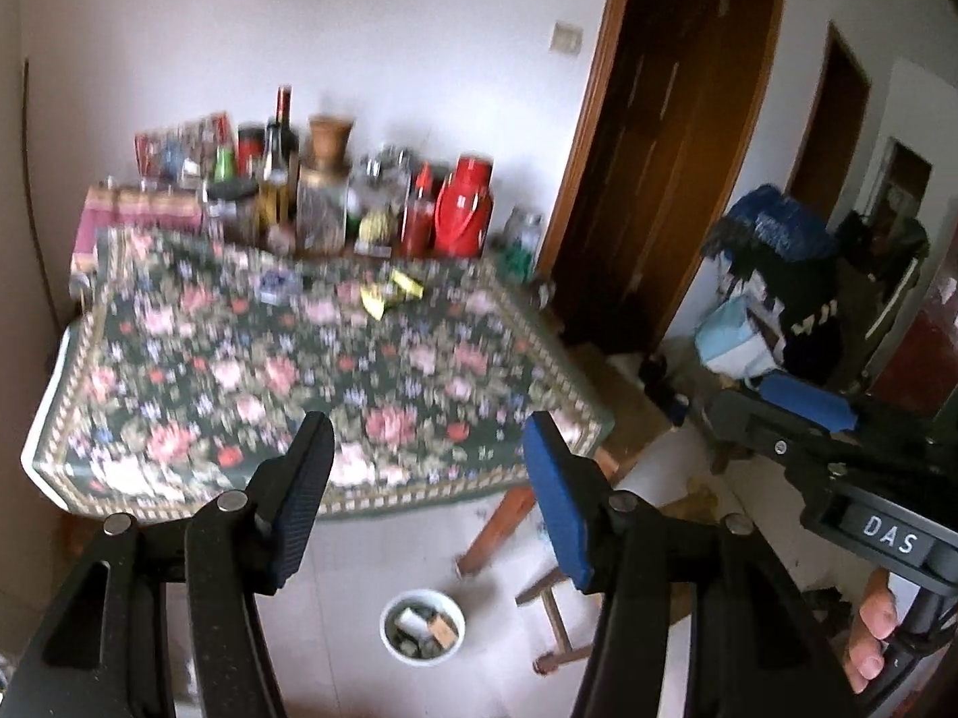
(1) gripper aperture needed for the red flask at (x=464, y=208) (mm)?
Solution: Roughly 104 millimeters.
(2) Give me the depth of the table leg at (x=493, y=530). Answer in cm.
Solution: Roughly 76.9 centimeters.
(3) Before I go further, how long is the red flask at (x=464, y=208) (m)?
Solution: Roughly 0.195 meters.
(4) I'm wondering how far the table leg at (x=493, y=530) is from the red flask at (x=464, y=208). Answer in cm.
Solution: Roughly 64.2 centimeters.
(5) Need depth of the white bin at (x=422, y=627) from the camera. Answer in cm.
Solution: Roughly 75.3 centimeters.
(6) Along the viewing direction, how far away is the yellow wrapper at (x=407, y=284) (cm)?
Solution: Roughly 67.6 centimeters.
